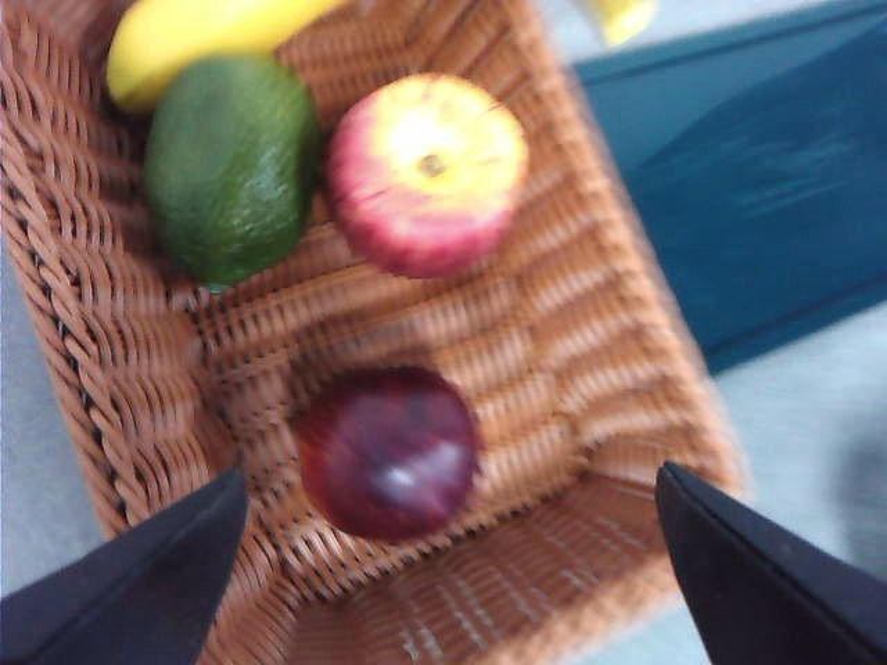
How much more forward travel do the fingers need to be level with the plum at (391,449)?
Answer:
approx. 62 millimetres
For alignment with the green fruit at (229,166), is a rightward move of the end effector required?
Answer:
no
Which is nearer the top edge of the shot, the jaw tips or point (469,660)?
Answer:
the jaw tips
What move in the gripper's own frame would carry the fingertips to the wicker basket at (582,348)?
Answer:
51 millimetres right, then 23 millimetres down, then 130 millimetres forward
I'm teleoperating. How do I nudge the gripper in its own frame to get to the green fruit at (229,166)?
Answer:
74 millimetres left, then 50 millimetres up, then 107 millimetres forward
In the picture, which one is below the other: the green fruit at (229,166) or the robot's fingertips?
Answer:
the robot's fingertips
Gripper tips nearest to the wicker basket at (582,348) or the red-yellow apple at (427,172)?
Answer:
the red-yellow apple
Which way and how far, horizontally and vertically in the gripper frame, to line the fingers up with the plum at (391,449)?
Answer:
20 millimetres left, then 29 millimetres down
